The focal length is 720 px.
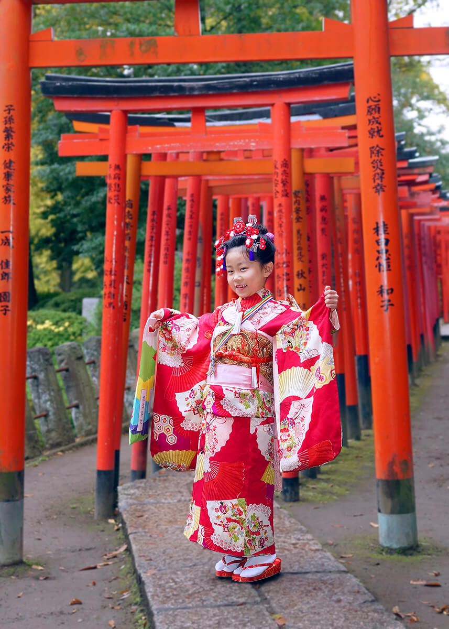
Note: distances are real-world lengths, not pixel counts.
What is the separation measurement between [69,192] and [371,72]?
13.2 metres

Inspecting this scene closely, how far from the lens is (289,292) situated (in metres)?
6.20

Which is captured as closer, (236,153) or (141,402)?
(141,402)

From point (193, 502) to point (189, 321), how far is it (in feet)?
3.25

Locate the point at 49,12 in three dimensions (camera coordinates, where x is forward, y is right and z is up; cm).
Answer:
(1789, -433, 748)

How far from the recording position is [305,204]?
6.86m

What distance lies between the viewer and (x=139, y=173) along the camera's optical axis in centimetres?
681

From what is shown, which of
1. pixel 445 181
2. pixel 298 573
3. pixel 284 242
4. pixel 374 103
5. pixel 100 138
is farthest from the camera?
pixel 445 181

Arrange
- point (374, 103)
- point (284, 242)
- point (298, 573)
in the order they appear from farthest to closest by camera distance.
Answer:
point (284, 242)
point (374, 103)
point (298, 573)

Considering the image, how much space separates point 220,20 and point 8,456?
40.9 feet

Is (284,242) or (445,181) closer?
(284,242)

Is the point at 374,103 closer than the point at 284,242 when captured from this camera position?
Yes

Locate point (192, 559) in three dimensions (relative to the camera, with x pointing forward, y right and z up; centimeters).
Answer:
(419, -19, -142)

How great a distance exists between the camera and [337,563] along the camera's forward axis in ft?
13.1

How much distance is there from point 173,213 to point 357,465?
355 centimetres

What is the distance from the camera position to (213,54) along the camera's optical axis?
475 centimetres

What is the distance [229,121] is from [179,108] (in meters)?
2.59

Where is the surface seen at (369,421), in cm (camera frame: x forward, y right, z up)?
(987, 197, -146)

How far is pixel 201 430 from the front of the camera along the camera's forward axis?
3.97 meters

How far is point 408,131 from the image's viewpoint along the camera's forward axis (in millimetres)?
18719

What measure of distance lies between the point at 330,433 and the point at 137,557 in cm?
147

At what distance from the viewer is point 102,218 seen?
17.2 m

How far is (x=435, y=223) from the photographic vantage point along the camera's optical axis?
18375mm
